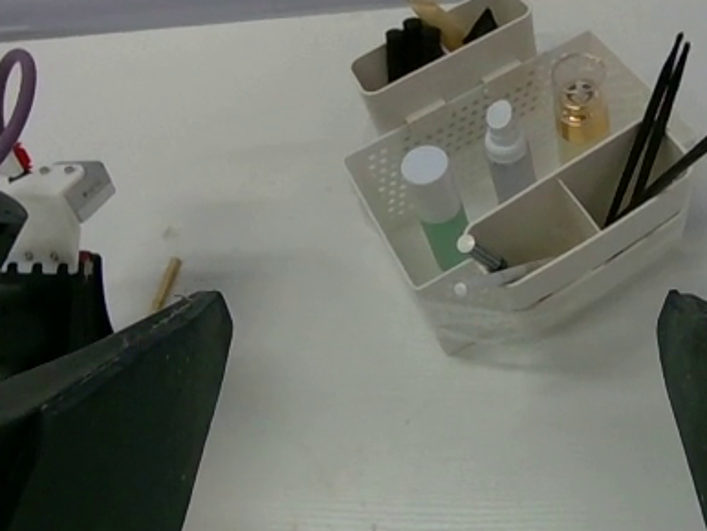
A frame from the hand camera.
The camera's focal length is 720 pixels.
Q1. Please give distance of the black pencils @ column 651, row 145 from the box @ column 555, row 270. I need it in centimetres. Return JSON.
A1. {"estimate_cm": 8.8}

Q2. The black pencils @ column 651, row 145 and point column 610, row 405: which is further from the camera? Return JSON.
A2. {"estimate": "point column 610, row 405"}

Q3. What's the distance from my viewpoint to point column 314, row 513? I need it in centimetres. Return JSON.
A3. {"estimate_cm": 47.8}

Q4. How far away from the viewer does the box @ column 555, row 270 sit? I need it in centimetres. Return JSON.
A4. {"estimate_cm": 37.0}

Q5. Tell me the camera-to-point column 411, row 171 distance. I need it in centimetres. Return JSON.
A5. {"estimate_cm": 43.8}

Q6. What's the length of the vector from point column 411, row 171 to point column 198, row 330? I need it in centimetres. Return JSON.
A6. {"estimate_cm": 31.5}

